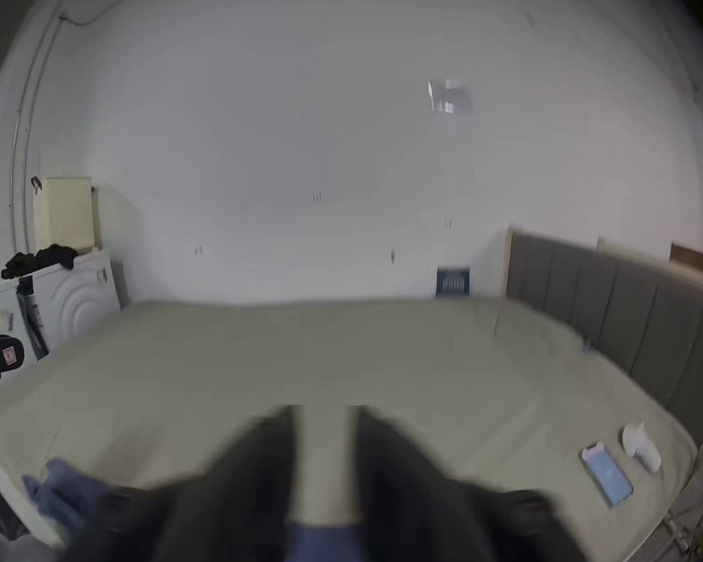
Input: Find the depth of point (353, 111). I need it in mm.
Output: 1033 mm
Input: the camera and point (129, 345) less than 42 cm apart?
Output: no
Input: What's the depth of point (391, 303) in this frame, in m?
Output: 1.093 m
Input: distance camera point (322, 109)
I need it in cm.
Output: 102.6 cm
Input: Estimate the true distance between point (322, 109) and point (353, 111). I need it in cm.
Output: 14.3 cm
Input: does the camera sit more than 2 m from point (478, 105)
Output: no
